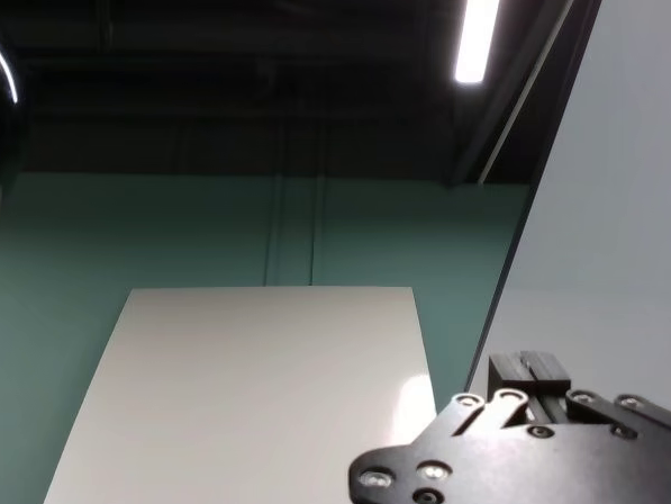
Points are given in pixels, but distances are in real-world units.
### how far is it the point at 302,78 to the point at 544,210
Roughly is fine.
approx. 2.1 metres

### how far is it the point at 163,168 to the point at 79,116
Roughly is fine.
approx. 0.4 metres

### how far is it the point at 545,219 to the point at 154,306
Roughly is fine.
approx. 1.5 metres

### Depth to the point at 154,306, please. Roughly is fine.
approx. 1.9 metres

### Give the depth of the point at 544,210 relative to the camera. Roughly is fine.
approx. 0.6 metres

